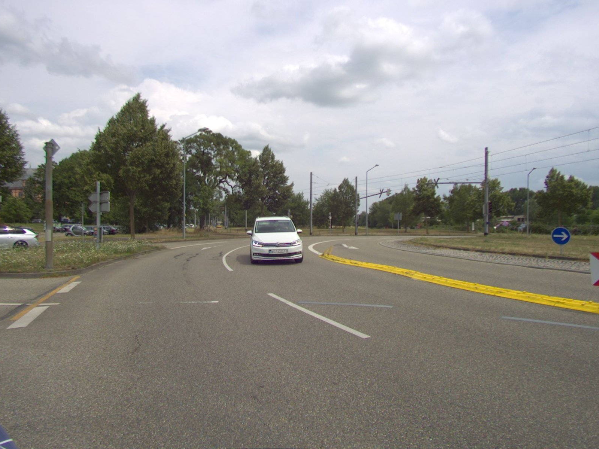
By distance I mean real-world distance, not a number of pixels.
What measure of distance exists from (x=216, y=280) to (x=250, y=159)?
128 feet

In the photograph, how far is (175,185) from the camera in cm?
3200

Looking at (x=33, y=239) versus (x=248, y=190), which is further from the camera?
(x=248, y=190)

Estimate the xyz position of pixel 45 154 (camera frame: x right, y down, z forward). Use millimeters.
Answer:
(-7667, -2050, 10700)

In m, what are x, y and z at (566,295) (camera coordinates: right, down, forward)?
(5.28, 1.36, 7.86)

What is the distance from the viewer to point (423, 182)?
208 ft

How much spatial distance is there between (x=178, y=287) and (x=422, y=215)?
58.9 metres

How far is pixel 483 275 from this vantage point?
1068cm

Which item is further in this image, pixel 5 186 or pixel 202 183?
pixel 202 183

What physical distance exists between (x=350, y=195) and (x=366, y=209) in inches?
379

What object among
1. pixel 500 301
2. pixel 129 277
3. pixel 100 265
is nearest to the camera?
pixel 500 301

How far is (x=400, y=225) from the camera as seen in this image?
2872 inches

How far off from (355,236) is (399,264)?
173 ft

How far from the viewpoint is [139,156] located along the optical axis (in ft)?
89.8

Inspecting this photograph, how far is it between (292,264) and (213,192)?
34.4 meters

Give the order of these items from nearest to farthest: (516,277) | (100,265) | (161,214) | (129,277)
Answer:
1. (516,277)
2. (129,277)
3. (100,265)
4. (161,214)

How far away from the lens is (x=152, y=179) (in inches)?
1118

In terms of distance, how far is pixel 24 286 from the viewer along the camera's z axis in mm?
9265

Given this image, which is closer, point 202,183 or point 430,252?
point 430,252

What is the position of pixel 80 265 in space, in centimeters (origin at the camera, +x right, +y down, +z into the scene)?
(-746, 136, 1219)

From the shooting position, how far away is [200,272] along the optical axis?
12.1 metres

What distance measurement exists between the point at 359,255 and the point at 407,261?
356 cm

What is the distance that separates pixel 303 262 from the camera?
1489cm
